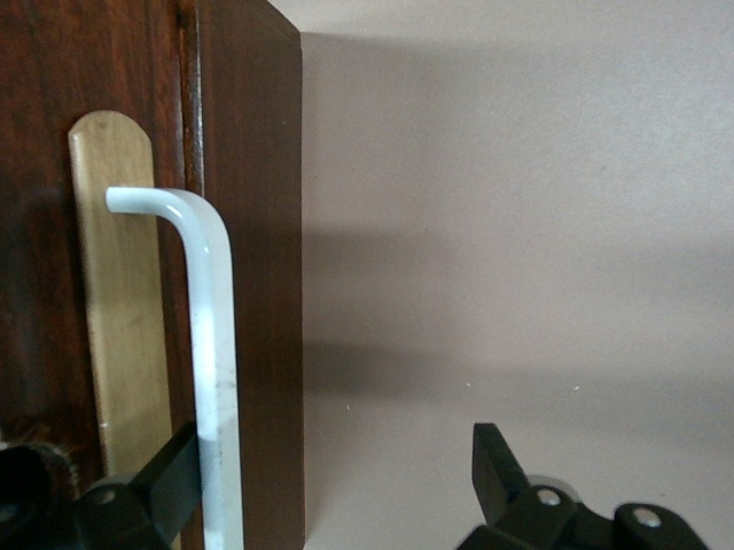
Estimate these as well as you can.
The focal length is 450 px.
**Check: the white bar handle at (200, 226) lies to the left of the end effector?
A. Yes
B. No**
A

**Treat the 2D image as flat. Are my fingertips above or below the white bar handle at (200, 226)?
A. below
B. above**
A

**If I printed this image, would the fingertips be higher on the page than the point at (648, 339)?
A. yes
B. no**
B

